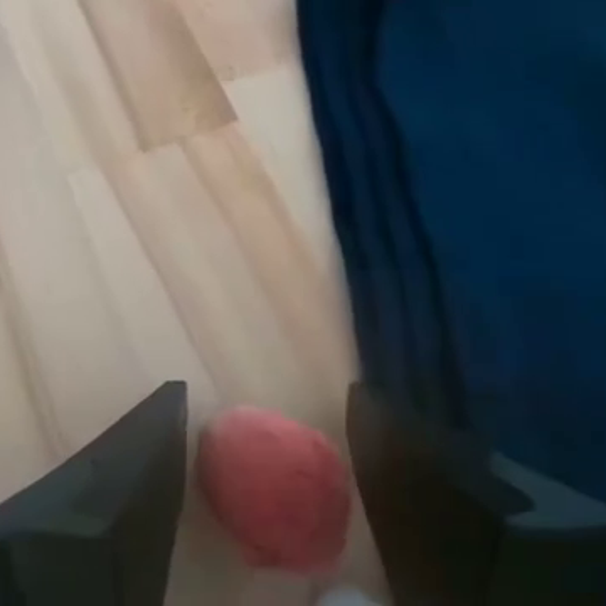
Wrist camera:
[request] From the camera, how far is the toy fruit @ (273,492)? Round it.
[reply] Approximately 0.09m.
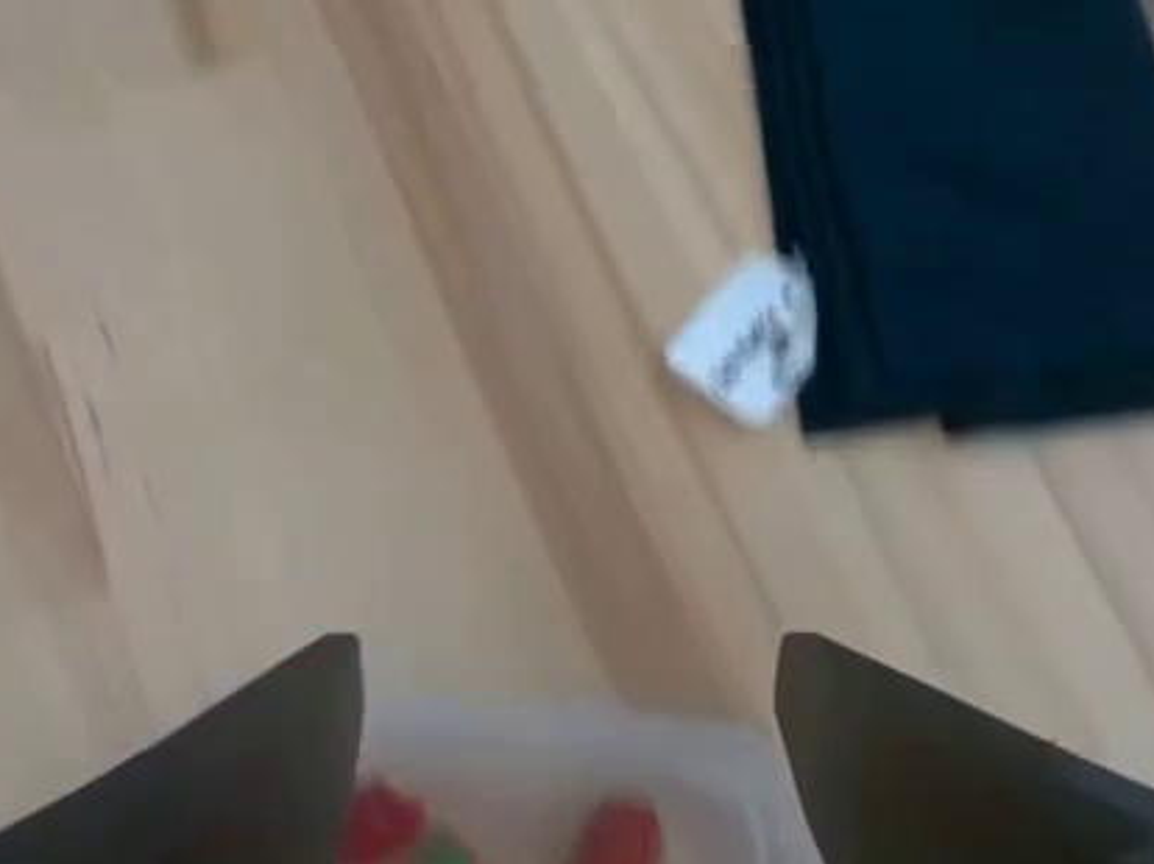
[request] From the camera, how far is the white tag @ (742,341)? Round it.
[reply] Approximately 0.26m.
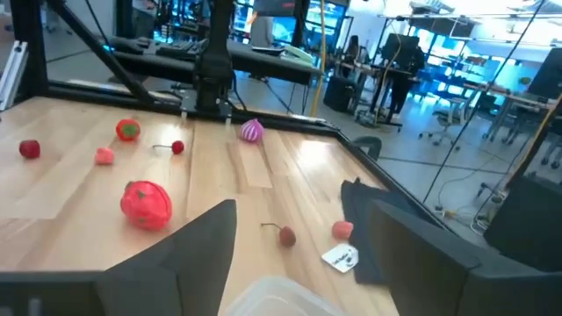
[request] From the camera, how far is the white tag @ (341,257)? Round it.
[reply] Approximately 0.35m.
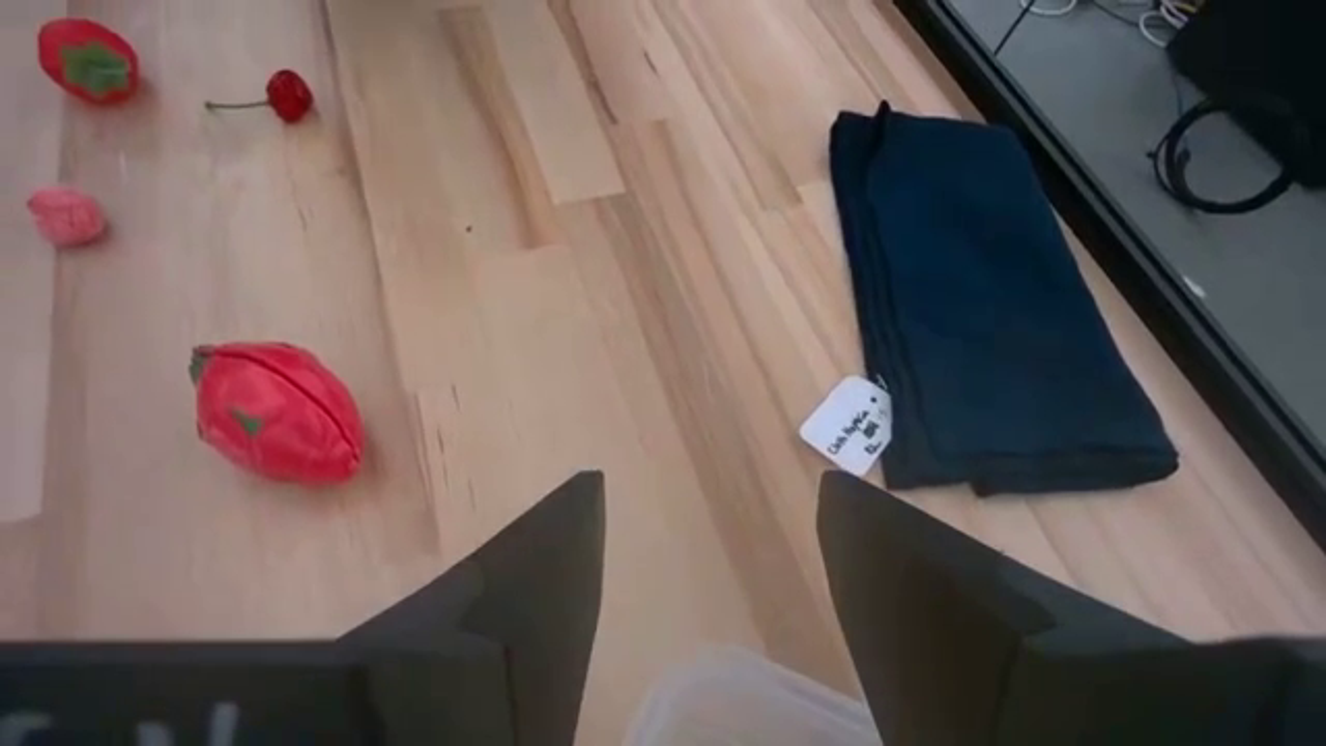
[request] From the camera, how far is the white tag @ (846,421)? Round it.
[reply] Approximately 0.31m.
